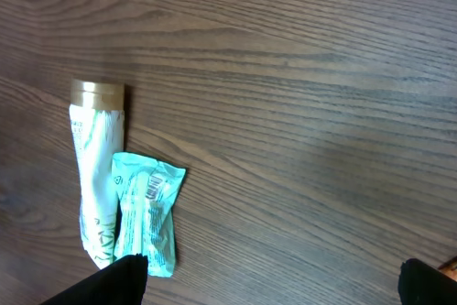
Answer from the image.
From the camera's view, which way should the gripper move to get away from the gold cap @ <93, 95>: right or left?
[a] left
[b] right
[b] right
After the wrist spins the camera 360 degrees about its viewing axis, where does the teal packet @ <148, 179> appear, right or left?
[a] right
[b] left
[b] left
Stitching this image onto the left end of a panorama, would the tube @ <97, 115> sit nearer the stitch line than the far edge?
[a] yes
[b] no
[b] no
Does a band rising from the image's bottom edge touch the teal packet @ <148, 179> before it touches the gold cap @ <93, 95>?
[a] no
[b] yes
[b] yes
